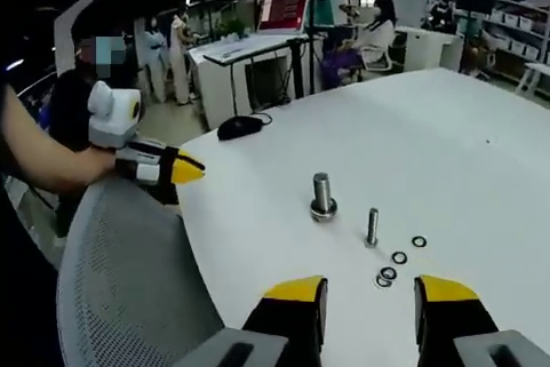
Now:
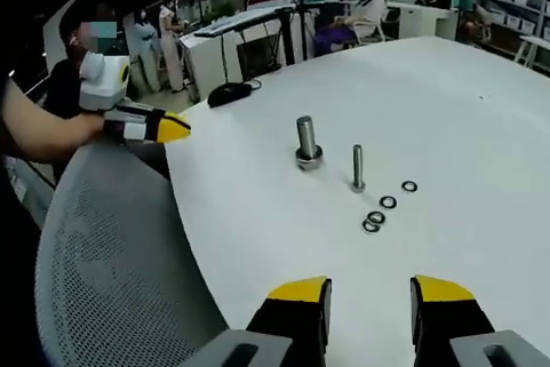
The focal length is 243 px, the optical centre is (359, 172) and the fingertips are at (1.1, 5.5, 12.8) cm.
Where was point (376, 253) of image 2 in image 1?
[388, 305]
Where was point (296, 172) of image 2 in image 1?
[311, 223]
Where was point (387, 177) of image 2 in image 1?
[398, 231]
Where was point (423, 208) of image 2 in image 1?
[432, 261]
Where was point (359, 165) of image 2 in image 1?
[374, 226]
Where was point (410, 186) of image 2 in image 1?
[419, 241]
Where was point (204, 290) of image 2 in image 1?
[219, 324]
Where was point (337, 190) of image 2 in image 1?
[351, 245]
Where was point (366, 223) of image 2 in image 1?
[379, 278]
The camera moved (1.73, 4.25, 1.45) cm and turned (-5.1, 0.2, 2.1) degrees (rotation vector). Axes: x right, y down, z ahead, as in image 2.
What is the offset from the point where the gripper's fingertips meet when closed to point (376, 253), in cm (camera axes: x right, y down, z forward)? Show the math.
In image 1: (388, 305)
Lens distortion: too large to triangulate
Estimated depth ≈ 22.2 cm
Right of the camera ≈ 1.6 cm
Down from the camera ≈ 7.7 cm
Offset = (right, down, depth) − fingertips = (1.6, 7.7, 22.2) − (1.1, 5.5, 12.8) = (0.5, 2.2, 9.4) cm
Would the fingertips close on that exact spot? no
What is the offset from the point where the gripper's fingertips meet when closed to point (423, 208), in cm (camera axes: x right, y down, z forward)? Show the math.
In image 1: (432, 261)
Lens distortion: too large to triangulate
Estimated depth ≈ 26.1 cm
Right of the camera ≈ 7.1 cm
Down from the camera ≈ 4.0 cm
Offset = (right, down, depth) − fingertips = (7.1, 4.0, 26.1) − (1.1, 5.5, 12.8) = (6.0, -1.5, 13.3) cm
Would the fingertips close on that exact spot? no
